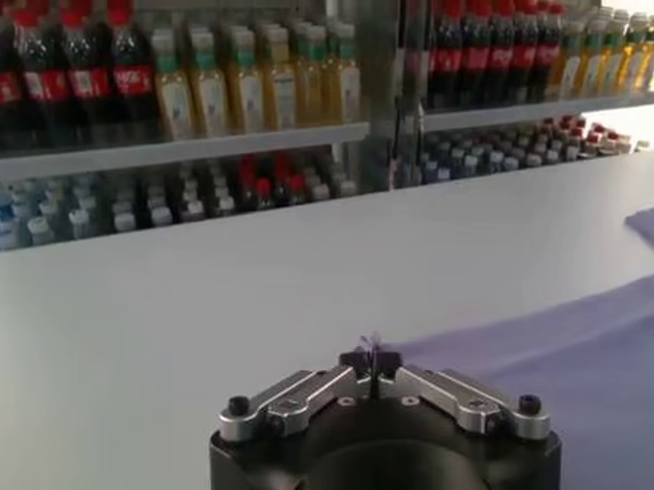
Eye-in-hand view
Q1. Let me know the depth of point (287,67). In cm, please. Roughly is fine. Format: JSON
A1. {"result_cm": 90}

Q2. Depth reading at point (452,80)? In cm, please. Roughly is fine. Format: JSON
A2. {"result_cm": 103}

Q3. Say the depth of point (625,288). In cm, please. Roughly is fine. Format: JSON
A3. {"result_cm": 34}

Q4. How distant is point (625,288) from point (143,256)? In cm, please. Roughly is fine. Format: JSON
A4. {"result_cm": 40}

Q5. From the camera, how far is point (143,256)? In cm, please. Roughly is fine. Format: JSON
A5. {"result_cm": 38}

Q6. Determine whether point (245,228) is positioned farther from the camera than point (616,69). Format: JSON
A6. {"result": false}

Q7. Guess how far point (164,123) is from the lens. In cm, please. Roughly is fine. Format: JSON
A7. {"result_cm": 88}

Q8. What is the true 3D distance from point (616,69) to point (245,228)? In cm, please. Roughly is fine. Format: JSON
A8. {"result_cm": 123}

